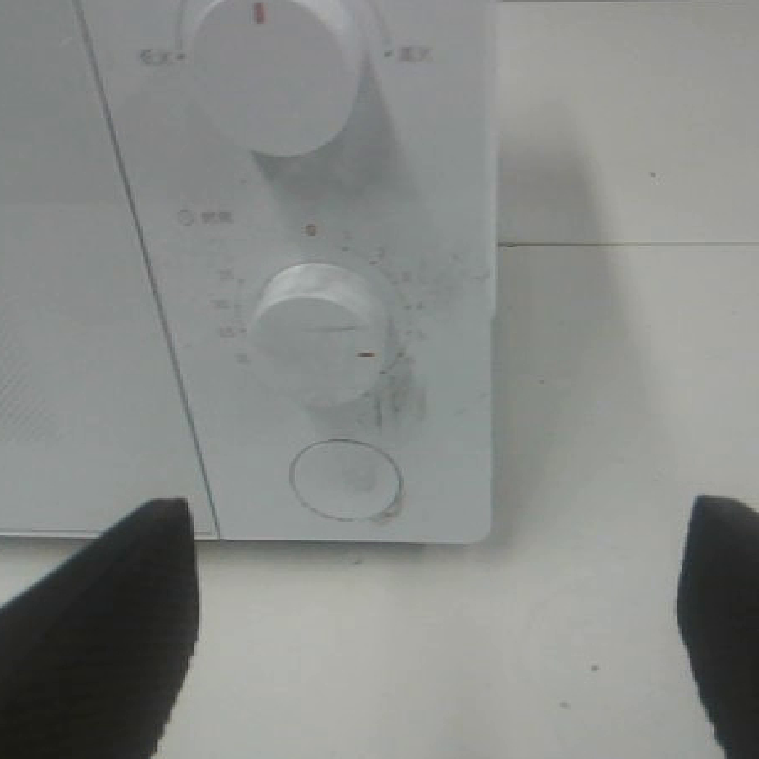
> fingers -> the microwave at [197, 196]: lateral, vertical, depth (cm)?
left 5.9 / up 2.9 / forward 11.7
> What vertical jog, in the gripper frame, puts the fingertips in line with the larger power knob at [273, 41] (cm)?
up 6.8
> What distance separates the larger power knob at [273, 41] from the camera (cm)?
17.9
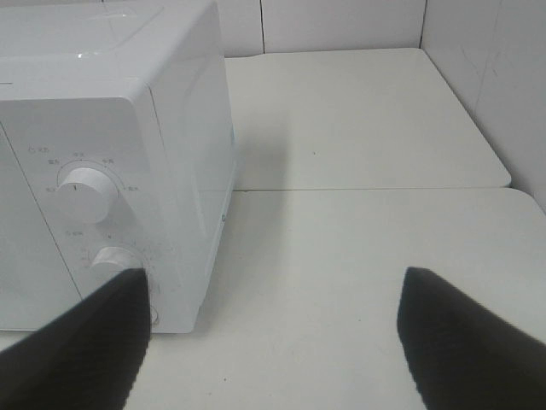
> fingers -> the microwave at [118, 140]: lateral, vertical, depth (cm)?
left 9.9 / up 0.1 / forward 17.7
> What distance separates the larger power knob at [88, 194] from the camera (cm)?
28.9
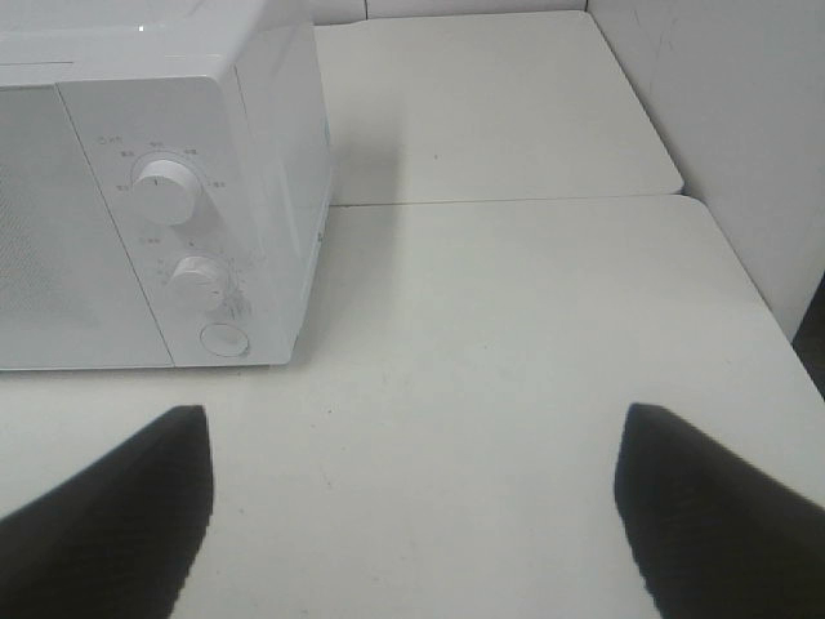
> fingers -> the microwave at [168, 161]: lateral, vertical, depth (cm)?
left 14.0 / up 0.2 / forward 29.1
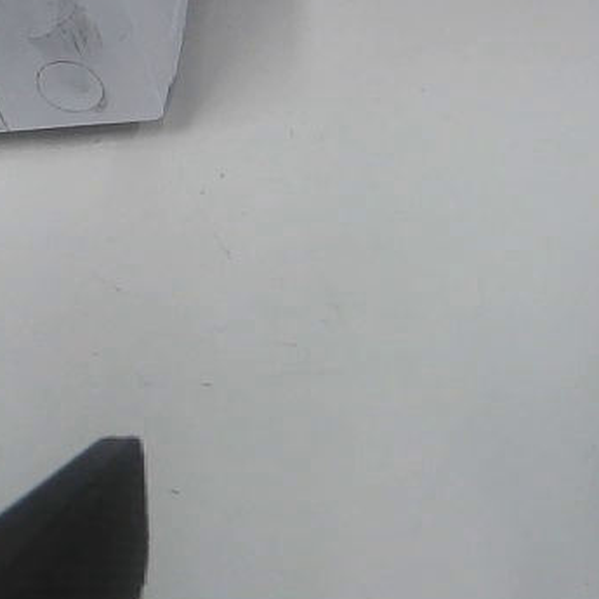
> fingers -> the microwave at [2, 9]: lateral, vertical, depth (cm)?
left 18.8 / up 3.9 / forward 35.8
